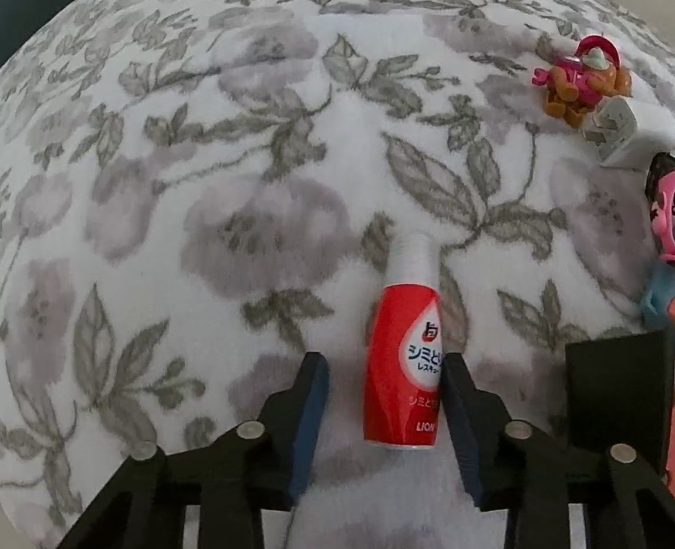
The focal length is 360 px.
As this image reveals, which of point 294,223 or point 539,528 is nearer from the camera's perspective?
point 539,528

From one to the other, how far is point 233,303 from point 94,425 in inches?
3.43

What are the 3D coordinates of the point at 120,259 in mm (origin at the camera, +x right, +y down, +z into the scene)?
(-102, -7, 147)

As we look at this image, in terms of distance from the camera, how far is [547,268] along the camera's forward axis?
0.135 meters

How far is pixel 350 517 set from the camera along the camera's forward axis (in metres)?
0.107

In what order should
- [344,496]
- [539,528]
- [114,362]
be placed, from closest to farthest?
[539,528] → [344,496] → [114,362]

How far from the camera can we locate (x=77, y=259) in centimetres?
14.9

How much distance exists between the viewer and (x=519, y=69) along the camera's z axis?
0.599 feet

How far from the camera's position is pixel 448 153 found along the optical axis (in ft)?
0.518

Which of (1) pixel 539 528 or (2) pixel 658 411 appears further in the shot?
(2) pixel 658 411

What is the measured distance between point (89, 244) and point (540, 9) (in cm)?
37.8

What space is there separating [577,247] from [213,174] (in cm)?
17.3

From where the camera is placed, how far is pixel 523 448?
6.7 cm

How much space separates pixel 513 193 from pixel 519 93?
79mm

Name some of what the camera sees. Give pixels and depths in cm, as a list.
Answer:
- red bottle (403, 377): 10.5 cm

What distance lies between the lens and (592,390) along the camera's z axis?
96 mm

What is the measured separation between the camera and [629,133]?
0.124m

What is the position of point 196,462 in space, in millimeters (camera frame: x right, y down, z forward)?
(-34, 43, 72)
